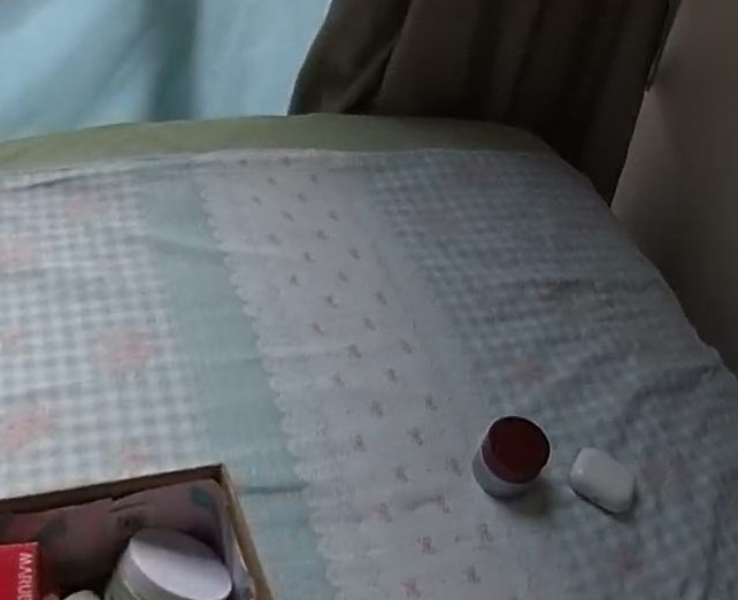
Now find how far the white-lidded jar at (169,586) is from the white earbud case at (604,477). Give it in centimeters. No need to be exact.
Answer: 37
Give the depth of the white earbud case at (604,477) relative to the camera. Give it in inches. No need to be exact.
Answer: 22
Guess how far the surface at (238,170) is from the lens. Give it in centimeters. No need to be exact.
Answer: 76
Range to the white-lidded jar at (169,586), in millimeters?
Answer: 364
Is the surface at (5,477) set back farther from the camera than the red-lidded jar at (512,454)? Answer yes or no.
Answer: No.
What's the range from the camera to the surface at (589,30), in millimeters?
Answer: 956
